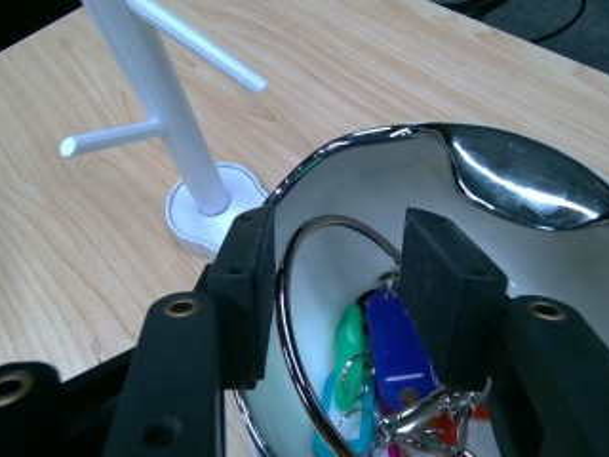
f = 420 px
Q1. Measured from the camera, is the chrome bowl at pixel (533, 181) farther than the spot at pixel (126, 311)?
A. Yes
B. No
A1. B

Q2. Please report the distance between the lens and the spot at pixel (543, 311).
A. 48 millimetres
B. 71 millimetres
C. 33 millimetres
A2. B

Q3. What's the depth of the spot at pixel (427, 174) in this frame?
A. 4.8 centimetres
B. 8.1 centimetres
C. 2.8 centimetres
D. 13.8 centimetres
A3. D

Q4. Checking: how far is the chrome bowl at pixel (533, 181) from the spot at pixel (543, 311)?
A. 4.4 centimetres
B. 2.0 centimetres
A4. A

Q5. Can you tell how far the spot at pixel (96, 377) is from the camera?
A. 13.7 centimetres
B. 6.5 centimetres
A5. B

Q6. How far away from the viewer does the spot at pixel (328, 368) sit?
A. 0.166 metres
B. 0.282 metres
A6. A

